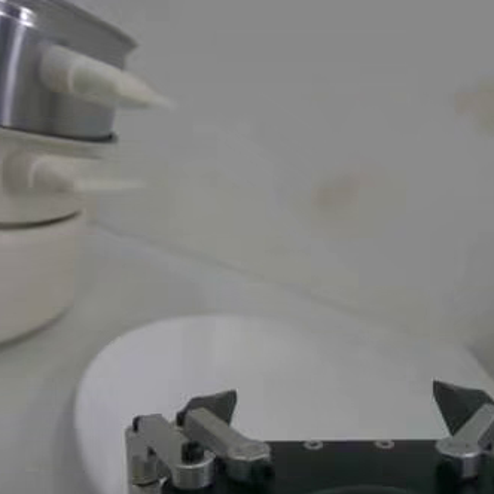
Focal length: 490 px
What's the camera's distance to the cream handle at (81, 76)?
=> It's 26.8 cm away.
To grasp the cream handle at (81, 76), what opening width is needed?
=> That'd be about 2.3 cm.
